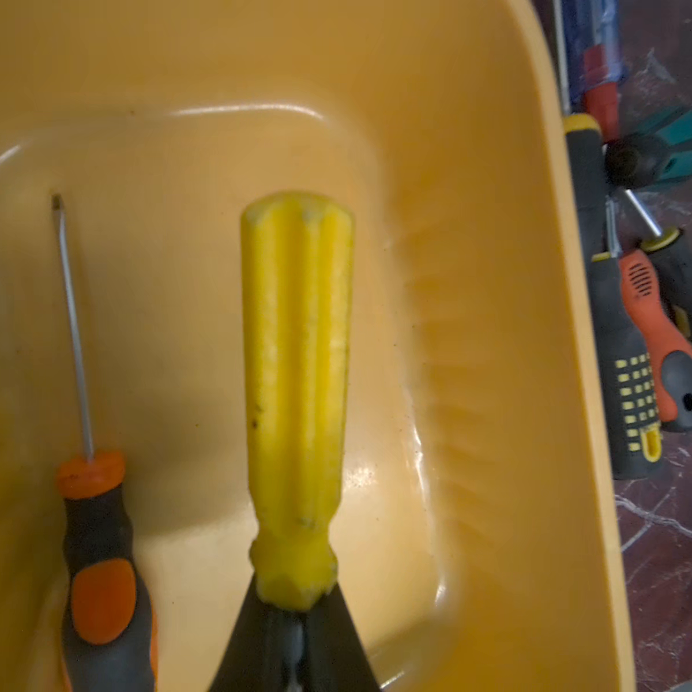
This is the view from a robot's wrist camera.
- Lateral shift needed to align the end effector with the orange-and-black screwdriver at pixel column 97, row 540? Answer in inches.
- Looks like 2 in to the left.
- How far is the fingertip position from the yellow-handled screwdriver at pixel column 295, row 390? Answer in inches.
- I'd put it at 2 in.
- Tell me the distance from the viewpoint to the orange-and-black screwdriver at pixel column 97, row 540. Answer in inches.
- The depth is 4 in.
